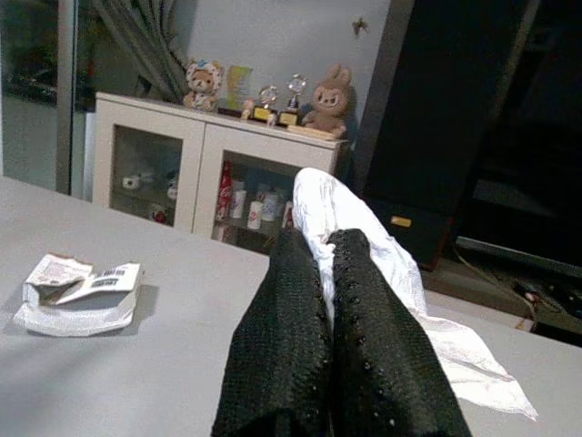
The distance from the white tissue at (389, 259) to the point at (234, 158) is 91.2cm.
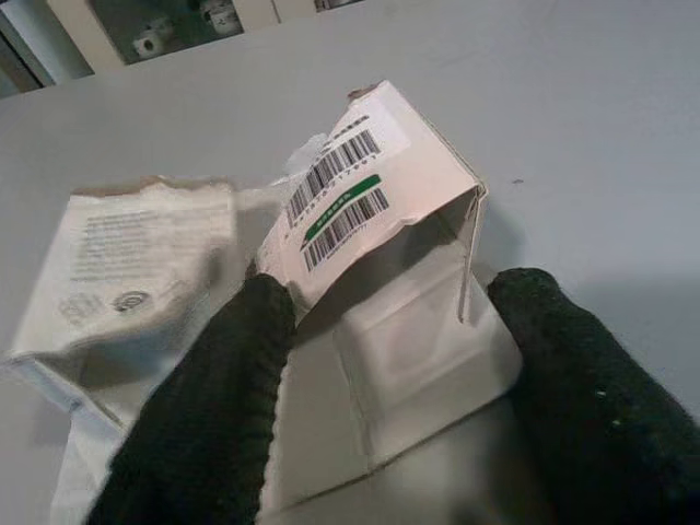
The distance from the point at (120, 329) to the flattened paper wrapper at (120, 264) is 2.8cm.
